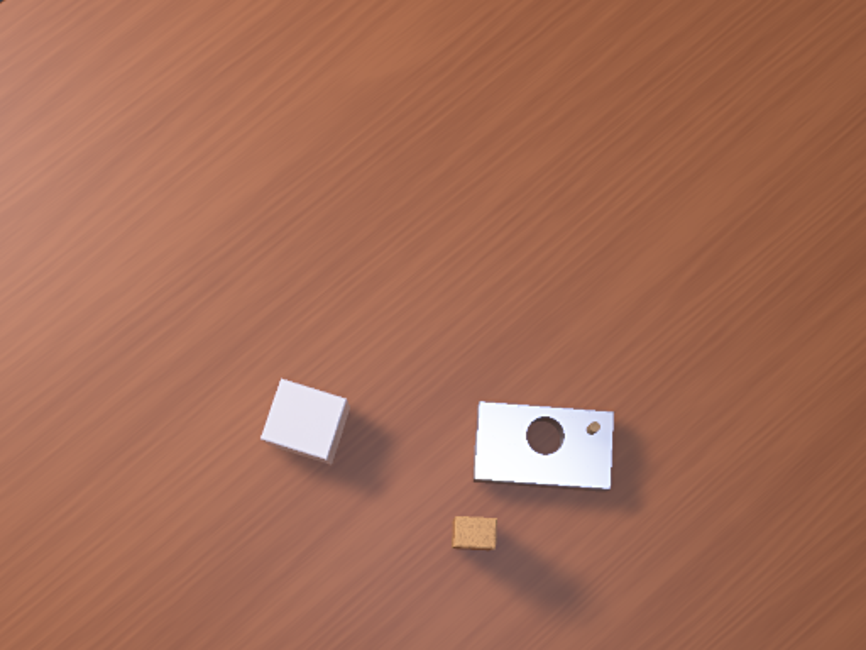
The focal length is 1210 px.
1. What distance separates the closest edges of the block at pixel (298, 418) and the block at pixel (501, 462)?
7 centimeters
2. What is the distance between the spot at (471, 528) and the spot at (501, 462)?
5 centimeters
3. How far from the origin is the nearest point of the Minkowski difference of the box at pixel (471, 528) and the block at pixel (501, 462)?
2 centimeters
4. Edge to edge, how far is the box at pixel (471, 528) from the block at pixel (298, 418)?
7 centimeters
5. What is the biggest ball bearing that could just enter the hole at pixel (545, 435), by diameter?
2 centimeters
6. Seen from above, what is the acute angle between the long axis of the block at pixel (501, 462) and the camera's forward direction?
88 deg
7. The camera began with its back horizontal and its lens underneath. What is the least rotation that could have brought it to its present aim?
11 deg
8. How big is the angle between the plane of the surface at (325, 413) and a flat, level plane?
0 deg
